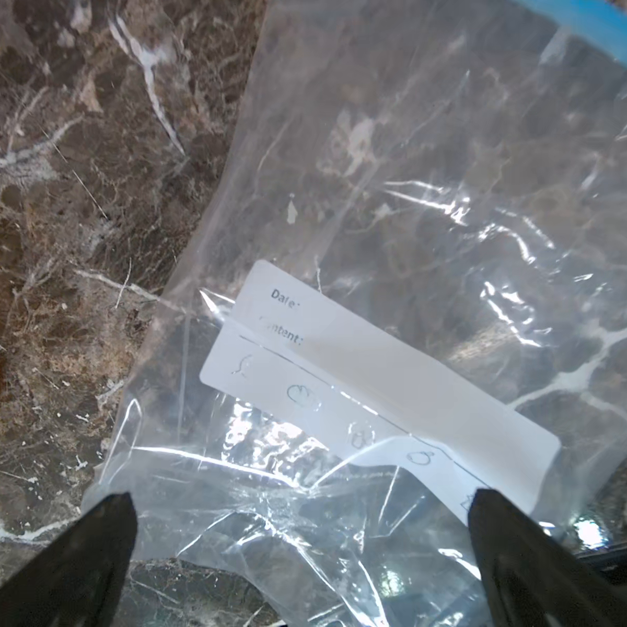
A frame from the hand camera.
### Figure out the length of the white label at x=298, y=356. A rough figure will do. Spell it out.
fourteen centimetres

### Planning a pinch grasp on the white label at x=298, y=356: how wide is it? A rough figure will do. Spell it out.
five centimetres

